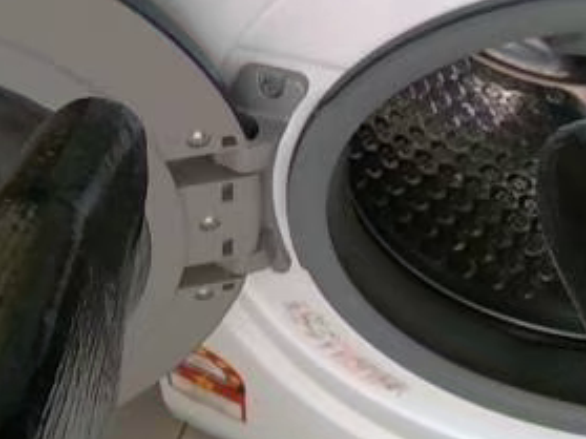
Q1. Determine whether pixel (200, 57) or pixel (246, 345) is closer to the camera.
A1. Pixel (200, 57) is the nearer one.

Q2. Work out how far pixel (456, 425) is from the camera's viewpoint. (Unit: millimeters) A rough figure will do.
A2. The depth is 616 mm.

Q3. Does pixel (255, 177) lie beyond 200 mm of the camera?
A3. yes

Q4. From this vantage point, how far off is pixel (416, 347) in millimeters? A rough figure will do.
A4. Its depth is about 574 mm.

